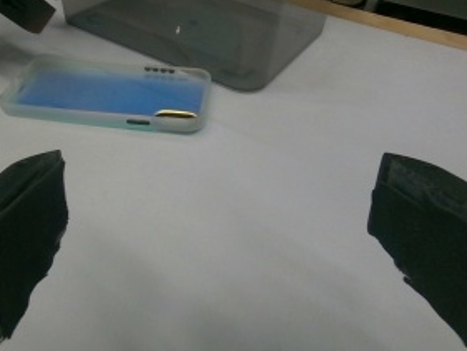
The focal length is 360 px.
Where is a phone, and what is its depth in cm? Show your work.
Position in the image: (145, 97)
Edges: (11, 84), (207, 102)
Size in the image = sqrt((207 - 11)^2 + (102 - 84)^2) = 197 px
Real size ≈ 15.3 cm
Distance = focal length * real size / size in the image = 360 * 15.3 / 197 = 28.0 cm
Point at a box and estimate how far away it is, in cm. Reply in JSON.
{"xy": [190, 5], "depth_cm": 26.5}
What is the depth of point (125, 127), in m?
0.250
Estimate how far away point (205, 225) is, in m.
0.191
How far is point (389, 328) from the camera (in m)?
0.153
